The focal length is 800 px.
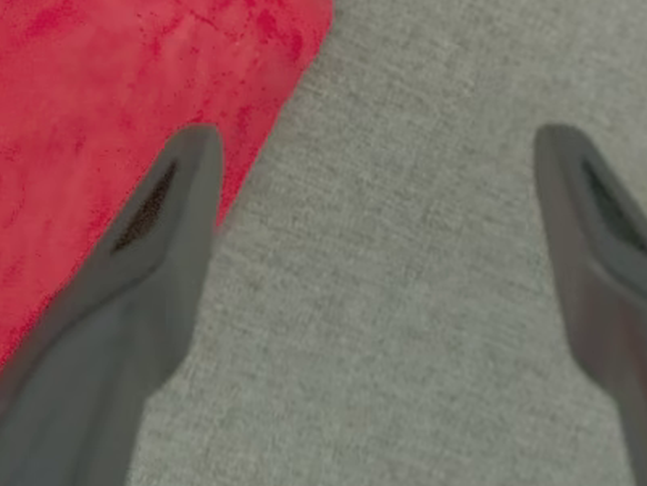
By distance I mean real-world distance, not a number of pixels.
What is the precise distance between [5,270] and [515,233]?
11.9 cm

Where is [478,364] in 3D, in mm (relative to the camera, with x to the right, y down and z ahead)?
(39, 29, 203)

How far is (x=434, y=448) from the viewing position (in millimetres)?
208

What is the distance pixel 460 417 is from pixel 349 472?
0.03 m

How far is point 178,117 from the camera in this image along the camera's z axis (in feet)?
0.57

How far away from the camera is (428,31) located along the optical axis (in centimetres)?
18.0

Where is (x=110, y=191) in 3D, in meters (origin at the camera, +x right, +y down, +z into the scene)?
(-0.047, -0.012, 0.177)

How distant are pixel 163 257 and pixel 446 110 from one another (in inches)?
4.42

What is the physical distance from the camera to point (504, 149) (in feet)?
0.62

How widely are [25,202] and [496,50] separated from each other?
0.11m

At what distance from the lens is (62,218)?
17.8cm

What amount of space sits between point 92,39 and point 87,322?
105mm

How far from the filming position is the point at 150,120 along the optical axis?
17.4 cm

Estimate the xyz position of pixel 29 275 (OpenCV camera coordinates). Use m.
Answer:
(-0.065, 0.006, 0.181)

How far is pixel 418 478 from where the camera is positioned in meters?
0.21

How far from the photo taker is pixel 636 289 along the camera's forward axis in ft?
0.26

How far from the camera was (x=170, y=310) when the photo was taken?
9.0 cm

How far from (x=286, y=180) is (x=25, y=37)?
0.07 metres
